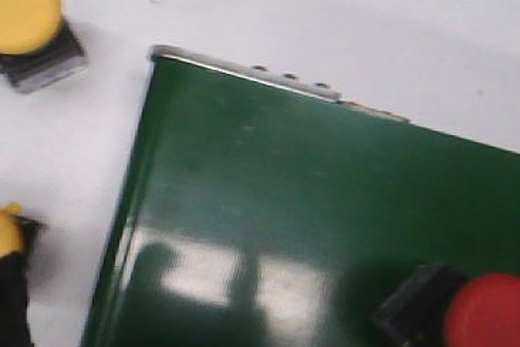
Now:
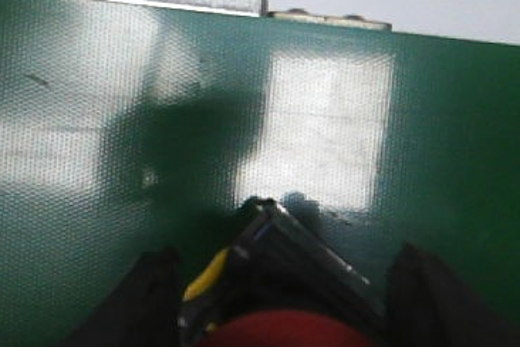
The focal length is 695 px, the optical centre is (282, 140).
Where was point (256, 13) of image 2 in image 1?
[331, 100]
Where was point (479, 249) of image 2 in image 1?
[445, 263]
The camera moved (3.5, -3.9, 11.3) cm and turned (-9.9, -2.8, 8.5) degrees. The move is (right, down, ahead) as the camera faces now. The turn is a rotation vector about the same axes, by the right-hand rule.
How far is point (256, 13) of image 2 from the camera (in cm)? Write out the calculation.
Match in image 1: (331, 100)
Lens distortion: small
With the camera's turn undone = (331, 100) rotated by (9.9, 2.8, -8.5) degrees = (351, -33)
Shift in x = 351 − 256 = 95 px
Pixels from centre = 351 − 282 = 69 px
Depth = (focal length × move right − pixels from centre × move ahead) / shift = (695 × 3.5 − 69 × 11.3) / 95 = (2432.5 − 779.7) / 95 = 1652.8 / 95 = 17.4 cm
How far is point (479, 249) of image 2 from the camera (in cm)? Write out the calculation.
Match in image 1: (445, 263)
Lens distortion: small
With the camera's turn undone = (445, 263) rotated by (9.9, 2.8, -8.5) degrees = (487, 115)
Shift in y = 115 − 249 = -134 px
Pixels from centre = 115 − 140 = -25 px
Depth = (focal length × move down − pixels from centre × move ahead) / shift = (695 × (-3.9) − (-25) × 11.3) / (-134) = (-2710.5 − (-282.5)) / (-134) = -2428 / (-134) = 18.1 cm
